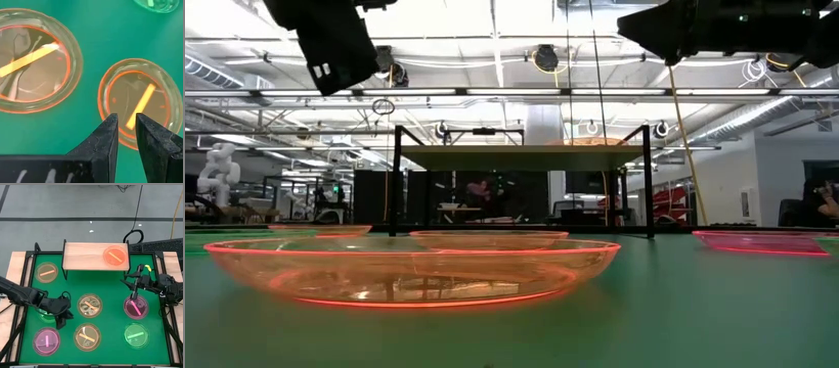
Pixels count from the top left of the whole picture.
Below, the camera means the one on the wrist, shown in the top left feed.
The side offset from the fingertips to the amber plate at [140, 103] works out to 39 mm right.
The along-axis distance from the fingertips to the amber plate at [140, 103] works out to 167 mm.
